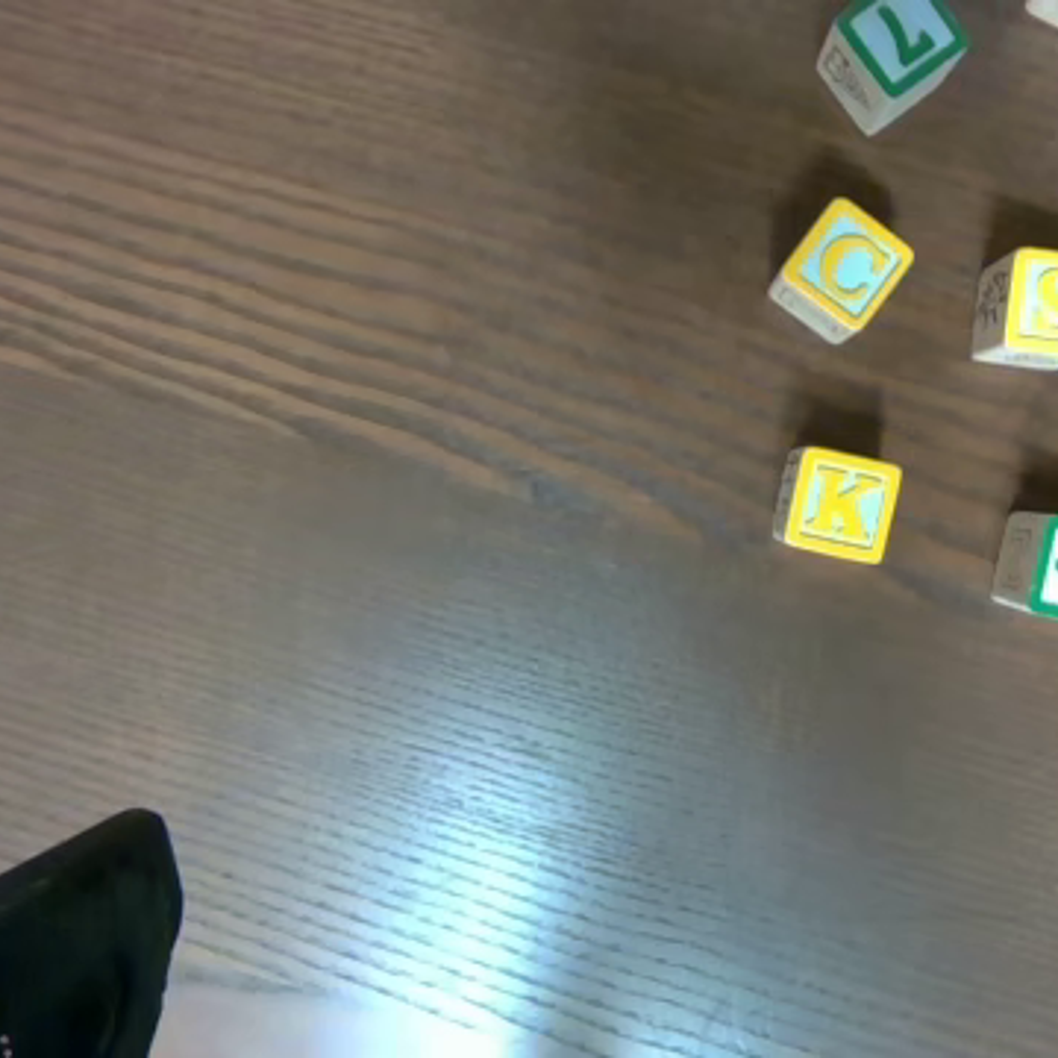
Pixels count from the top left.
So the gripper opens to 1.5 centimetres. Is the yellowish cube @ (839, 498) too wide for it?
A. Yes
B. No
A
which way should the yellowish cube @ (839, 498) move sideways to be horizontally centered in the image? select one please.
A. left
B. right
A
